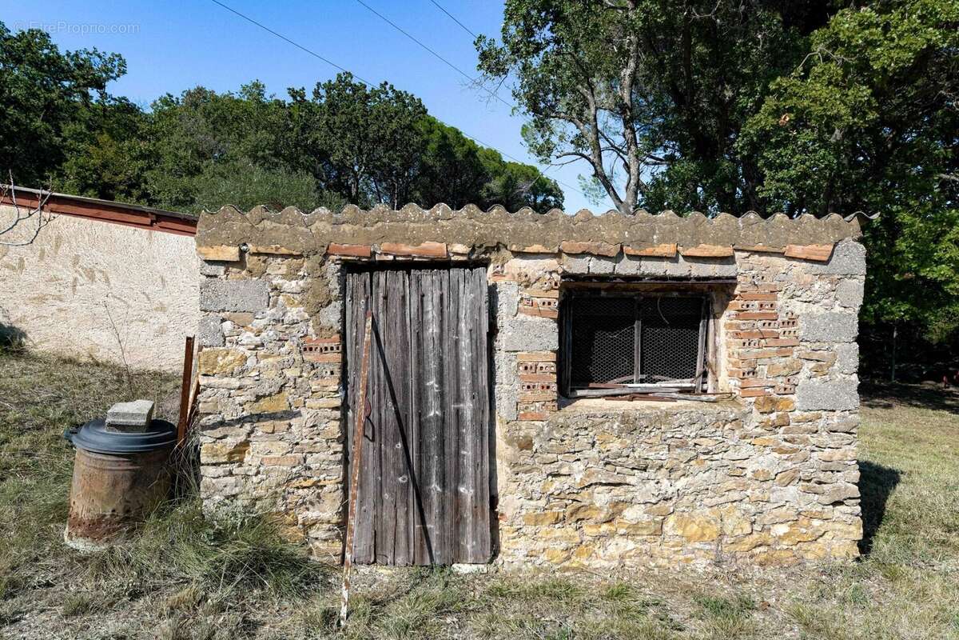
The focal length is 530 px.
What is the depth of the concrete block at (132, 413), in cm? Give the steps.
Opposite edges: (106, 414), (152, 416)
True span ≈ 34.4 cm
Span in the image = √((152 − 106)² + (416 − 414)²) = 46 px
Depth = focal length × true span / span in the image = 530 × 34.4 / 46 = 396.3 cm
